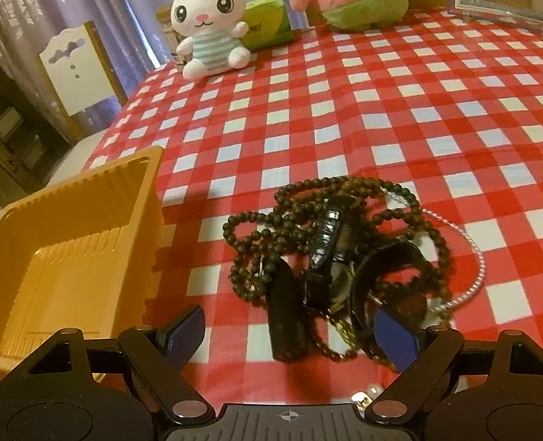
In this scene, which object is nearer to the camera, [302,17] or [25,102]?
[302,17]

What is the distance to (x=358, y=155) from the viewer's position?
0.307m

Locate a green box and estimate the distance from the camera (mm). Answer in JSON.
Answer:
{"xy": [267, 22], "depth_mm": 523}

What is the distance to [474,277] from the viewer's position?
0.196 meters

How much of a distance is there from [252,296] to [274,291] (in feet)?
0.053

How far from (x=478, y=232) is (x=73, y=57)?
1.610 meters

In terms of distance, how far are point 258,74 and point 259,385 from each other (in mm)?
449

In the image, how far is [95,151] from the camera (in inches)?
19.25

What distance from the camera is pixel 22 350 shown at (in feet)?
0.880

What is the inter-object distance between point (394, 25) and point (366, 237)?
480 mm

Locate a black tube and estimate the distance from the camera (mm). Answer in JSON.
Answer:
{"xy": [288, 320], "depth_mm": 210}

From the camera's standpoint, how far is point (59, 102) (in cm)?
136.9

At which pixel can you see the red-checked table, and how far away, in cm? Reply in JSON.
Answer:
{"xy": [427, 106], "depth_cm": 33.0}

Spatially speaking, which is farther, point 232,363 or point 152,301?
point 152,301

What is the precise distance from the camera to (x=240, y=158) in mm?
361

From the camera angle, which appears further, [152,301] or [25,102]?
[25,102]

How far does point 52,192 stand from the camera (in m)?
0.311

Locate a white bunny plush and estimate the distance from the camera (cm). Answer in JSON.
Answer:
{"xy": [210, 20], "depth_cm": 45.9}

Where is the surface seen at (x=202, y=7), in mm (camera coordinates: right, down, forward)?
(-110, -329, 447)

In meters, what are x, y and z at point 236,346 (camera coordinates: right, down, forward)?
(-0.024, 0.085, 0.220)

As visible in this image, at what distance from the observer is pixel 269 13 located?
1.677 ft
